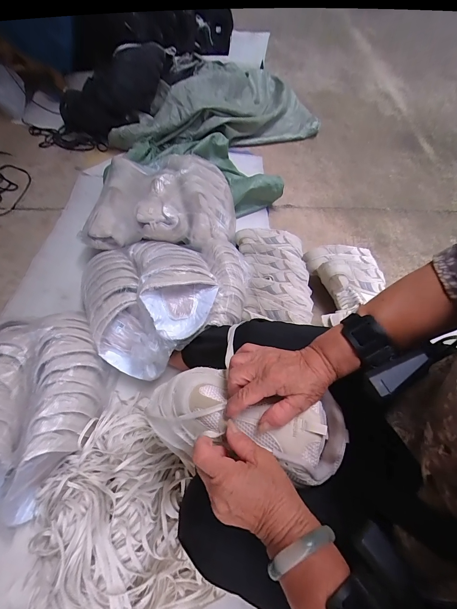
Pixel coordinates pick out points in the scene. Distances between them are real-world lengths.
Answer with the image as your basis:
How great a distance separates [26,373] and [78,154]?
3.676ft

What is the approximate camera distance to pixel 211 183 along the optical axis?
3.165 feet

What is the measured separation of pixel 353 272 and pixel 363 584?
28.23 inches

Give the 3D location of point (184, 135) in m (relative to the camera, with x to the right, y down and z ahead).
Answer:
(-0.210, -0.798, 1.365)

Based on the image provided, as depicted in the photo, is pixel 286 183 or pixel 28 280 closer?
pixel 28 280

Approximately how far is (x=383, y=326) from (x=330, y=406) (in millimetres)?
121

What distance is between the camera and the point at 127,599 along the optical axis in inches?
19.30

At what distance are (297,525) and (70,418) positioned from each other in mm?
512

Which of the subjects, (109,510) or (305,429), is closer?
(305,429)

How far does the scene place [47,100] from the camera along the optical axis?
1.47m

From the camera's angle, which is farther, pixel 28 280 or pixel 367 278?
pixel 28 280

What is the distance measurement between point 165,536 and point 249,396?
1.296 feet

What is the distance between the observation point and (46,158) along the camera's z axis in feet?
4.48

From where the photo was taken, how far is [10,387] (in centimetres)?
60.5

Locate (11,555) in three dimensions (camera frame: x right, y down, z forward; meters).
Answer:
(-0.439, 0.508, 0.585)

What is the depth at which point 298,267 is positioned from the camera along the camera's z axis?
0.85m

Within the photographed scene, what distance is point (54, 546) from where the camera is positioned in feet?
1.71

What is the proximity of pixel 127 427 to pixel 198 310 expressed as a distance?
0.997 feet

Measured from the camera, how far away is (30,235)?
1.06 m

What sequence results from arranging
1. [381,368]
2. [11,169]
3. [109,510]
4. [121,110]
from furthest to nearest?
[121,110], [11,169], [109,510], [381,368]

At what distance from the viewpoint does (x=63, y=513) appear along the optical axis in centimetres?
53.4

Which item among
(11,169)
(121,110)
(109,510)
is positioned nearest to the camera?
(109,510)

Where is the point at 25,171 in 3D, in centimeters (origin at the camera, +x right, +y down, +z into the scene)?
(-87.0, -57.1, 123.8)
